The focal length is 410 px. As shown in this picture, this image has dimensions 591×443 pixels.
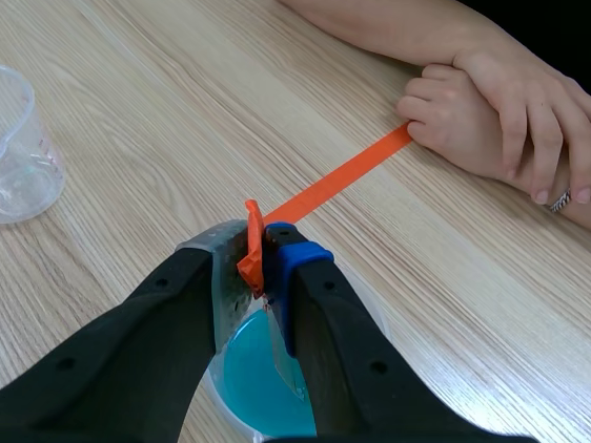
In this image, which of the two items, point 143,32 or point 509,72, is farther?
point 143,32

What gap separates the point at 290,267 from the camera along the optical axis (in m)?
0.099

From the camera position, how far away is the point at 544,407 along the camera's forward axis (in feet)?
0.888

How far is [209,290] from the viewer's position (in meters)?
0.102

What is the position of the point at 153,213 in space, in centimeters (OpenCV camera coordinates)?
(-11.4, -0.6, 33.1)

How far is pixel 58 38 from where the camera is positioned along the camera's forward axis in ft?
1.433

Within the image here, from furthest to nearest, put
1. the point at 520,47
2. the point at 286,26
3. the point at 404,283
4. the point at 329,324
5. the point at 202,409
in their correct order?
the point at 286,26
the point at 520,47
the point at 404,283
the point at 202,409
the point at 329,324

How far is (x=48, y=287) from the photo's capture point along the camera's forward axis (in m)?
0.293

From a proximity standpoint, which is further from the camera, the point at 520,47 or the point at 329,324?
the point at 520,47

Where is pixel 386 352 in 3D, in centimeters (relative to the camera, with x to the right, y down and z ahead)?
(1.5, 2.2, 6.9)

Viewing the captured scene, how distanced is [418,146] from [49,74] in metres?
0.368

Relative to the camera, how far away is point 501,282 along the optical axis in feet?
1.044

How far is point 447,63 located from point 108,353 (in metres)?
0.392

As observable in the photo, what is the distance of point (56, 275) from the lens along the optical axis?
0.978ft

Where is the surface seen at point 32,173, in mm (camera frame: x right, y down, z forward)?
(-182, -33, 284)

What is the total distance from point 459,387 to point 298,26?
16.01 inches

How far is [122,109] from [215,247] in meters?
0.336

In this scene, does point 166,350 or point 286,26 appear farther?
point 286,26

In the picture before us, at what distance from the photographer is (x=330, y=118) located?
400 mm

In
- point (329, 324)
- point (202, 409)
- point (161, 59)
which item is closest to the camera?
point (329, 324)

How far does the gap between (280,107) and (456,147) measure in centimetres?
16.8

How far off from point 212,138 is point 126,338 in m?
0.326

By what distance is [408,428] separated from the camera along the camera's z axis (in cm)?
5.5
